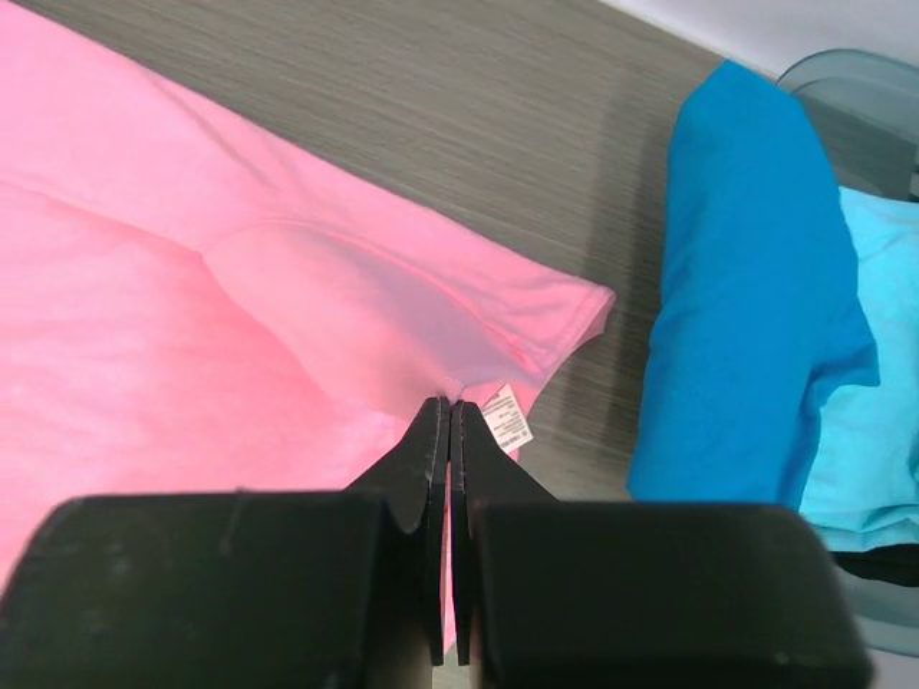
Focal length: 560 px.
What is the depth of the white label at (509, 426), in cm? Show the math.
True size ≈ 3.9 cm
Opposite edges: (494, 395), (519, 446)
Size in the image = √((519 - 494)² + (446 - 395)²) = 57 px
Depth = focal length · true size / size in the image = 560 · 3.9 / 57 = 38.3 cm
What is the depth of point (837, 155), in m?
0.437
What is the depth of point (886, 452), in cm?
36.5
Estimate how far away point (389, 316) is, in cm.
35.7
